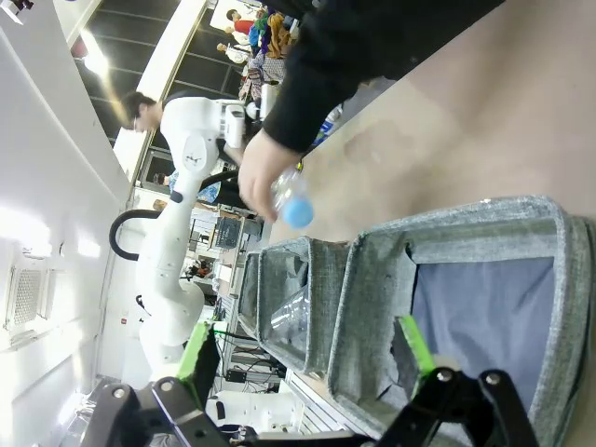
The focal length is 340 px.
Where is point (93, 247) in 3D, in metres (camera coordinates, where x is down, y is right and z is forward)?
(0.249, -2.956, 4.218)

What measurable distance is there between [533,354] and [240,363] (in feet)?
8.42

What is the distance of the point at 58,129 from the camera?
242.0cm

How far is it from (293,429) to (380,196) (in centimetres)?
77.0

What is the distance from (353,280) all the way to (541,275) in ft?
0.77

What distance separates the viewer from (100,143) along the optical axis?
3590mm

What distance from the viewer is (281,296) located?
77.2 cm

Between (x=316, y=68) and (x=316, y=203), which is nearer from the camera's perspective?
(x=316, y=68)

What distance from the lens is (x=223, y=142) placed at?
2.179 ft

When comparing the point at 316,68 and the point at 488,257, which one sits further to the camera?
the point at 316,68

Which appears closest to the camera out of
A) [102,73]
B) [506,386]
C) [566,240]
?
[506,386]

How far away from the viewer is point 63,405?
10.461ft

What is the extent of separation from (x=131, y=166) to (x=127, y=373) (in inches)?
146.37

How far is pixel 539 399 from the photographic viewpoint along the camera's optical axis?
14.8 cm

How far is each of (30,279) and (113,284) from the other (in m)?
3.02

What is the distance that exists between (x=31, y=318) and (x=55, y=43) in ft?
8.05

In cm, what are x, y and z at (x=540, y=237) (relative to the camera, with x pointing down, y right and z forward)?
(0.7, 21.6, 24.6)

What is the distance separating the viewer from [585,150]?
0.708ft

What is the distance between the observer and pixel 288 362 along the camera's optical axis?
0.58 metres

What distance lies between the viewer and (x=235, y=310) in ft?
7.84

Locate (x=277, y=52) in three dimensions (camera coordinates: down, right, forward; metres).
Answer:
(-1.344, -0.157, 2.301)

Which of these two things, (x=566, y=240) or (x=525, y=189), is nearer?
(x=566, y=240)

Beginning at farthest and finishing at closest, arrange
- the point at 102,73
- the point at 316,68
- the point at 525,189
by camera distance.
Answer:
the point at 102,73
the point at 316,68
the point at 525,189
